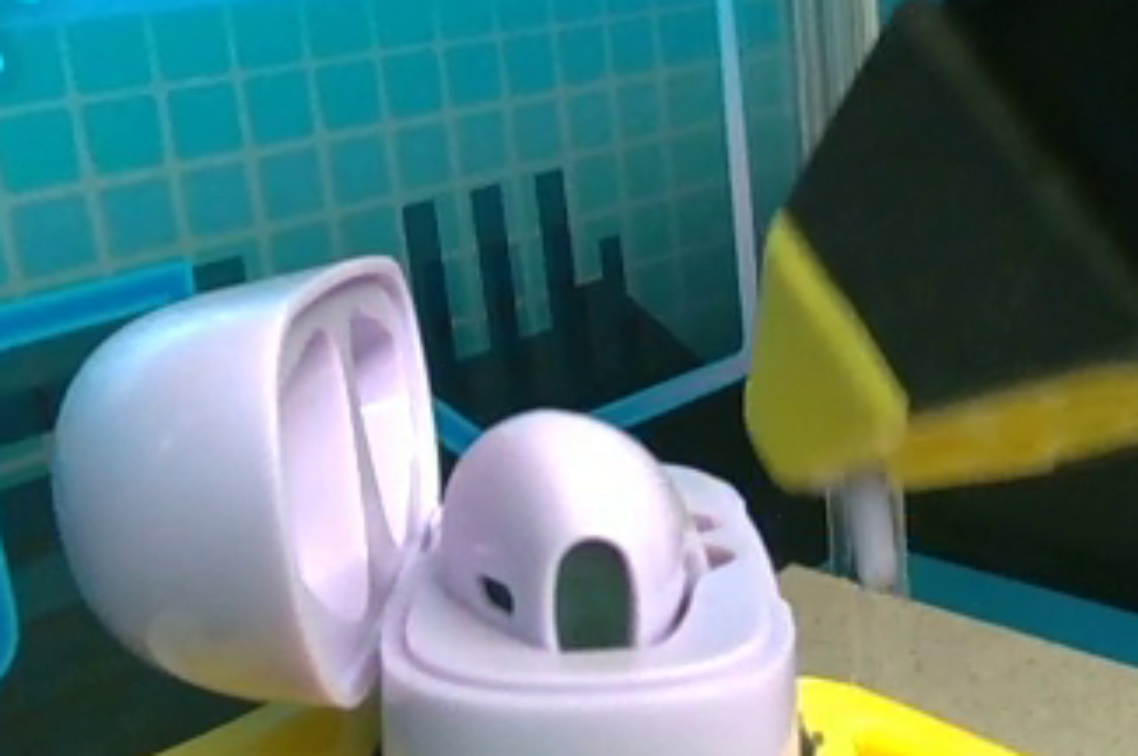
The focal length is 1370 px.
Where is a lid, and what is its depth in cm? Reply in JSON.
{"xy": [246, 439], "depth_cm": 7.0}
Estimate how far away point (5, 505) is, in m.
0.551
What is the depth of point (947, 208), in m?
0.175
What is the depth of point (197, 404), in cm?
7.2
